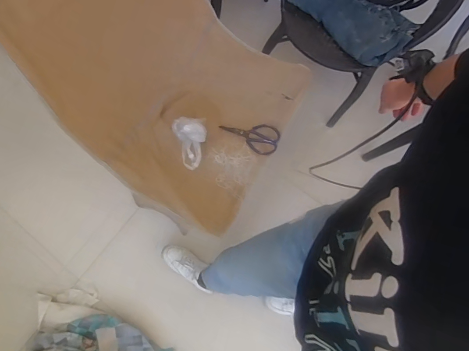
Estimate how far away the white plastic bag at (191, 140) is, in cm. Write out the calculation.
Endpoints: (179, 117), (196, 168)
Real size ~ 16.3 cm
Size in the image = sqrt((196 - 179)**2 + (168 - 117)**2) = 54 px
Focal length ~ 320 px
Depth = focal length * real size / size in the image = 320 * 16.3 / 54 = 96.6 cm
